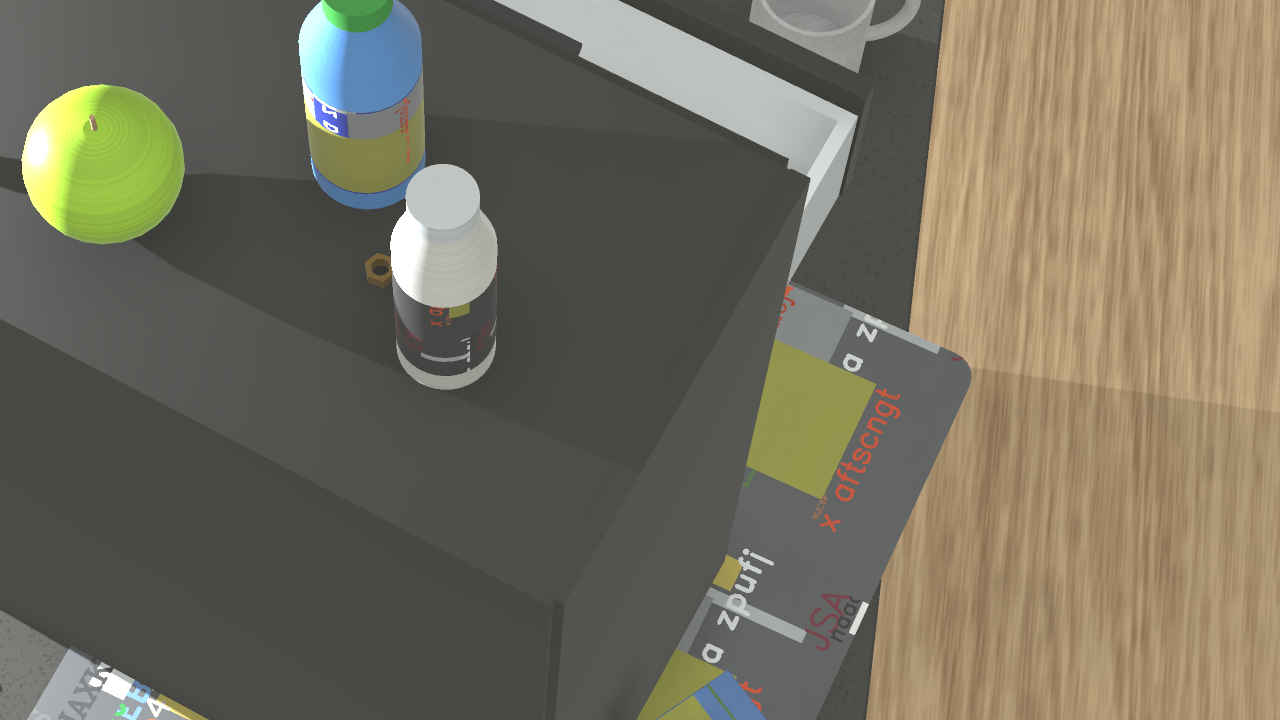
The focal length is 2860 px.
**Question:** Depth check: is the nut at (375,262) in front of the spot at pixel (1132,475) from the camera's point of view?
**Answer:** Yes

**Question:** the spot at pixel (811,457) vs the spot at pixel (350,338), which is further away
**Answer:** The spot at pixel (811,457)

**Question:** Can you tell how far the bottle at (444,280) is from the camera, in feet?
**Answer:** 3.9 ft

**Question:** I'd like the distance from the camera to the spot at pixel (529,270). [feet]
**Answer:** 4.3 ft

**Question:** Is the spot at pixel (265,696) nearer to the point the photo was taken from than the spot at pixel (263,456)?
**Answer:** No

**Question:** What distance separates the spot at pixel (5,590) from the camera, in feet?
**Answer:** 5.6 ft

